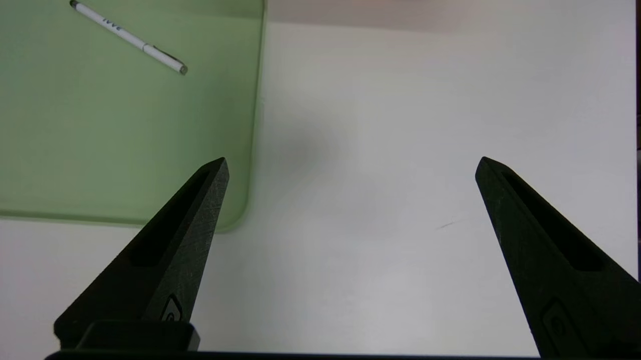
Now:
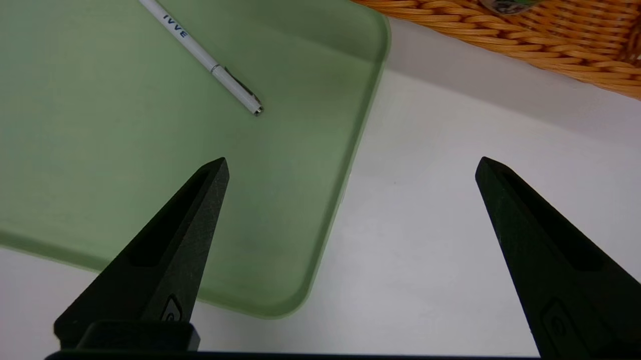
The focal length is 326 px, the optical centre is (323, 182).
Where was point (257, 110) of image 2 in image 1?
[181, 69]
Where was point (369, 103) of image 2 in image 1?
[265, 45]
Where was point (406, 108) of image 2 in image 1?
[295, 44]
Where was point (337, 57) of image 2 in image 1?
[233, 20]
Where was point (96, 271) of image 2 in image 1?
[70, 224]
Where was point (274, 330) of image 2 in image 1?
[229, 246]
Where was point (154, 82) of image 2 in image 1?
[101, 67]
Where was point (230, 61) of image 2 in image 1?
[155, 40]
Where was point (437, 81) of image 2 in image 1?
[312, 20]
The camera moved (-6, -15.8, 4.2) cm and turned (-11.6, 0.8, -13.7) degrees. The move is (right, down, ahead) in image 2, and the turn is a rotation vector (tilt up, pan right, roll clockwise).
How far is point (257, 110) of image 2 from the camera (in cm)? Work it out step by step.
Match in image 1: (181, 69)
Lens distortion: small
With the camera's turn undone = (181, 69) rotated by (11.6, -0.8, 13.7) degrees = (202, -48)
Shift in y = -48 - 110 = -158 px
Pixels from centre = -48 - 182 = -230 px
Depth = (focal length * move down - pixels from centre * move ahead) / shift = (326 * (-15.8) - (-230) * 4.2) / (-158) = (-5150.8 - (-966)) / (-158) = -4184.8 / (-158) = 26.5 cm
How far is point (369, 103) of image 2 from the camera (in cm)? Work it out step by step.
Match in image 1: (265, 45)
Lens distortion: small
With the camera's turn undone = (265, 45) rotated by (11.6, -0.8, 13.7) degrees = (300, -53)
Shift in y = -53 - 103 = -156 px
Pixels from centre = -53 - 182 = -235 px
Depth = (focal length * move down - pixels from centre * move ahead) / shift = (326 * (-15.8) - (-235) * 4.2) / (-156) = (-5150.8 - (-987)) / (-156) = -4163.8 / (-156) = 26.7 cm
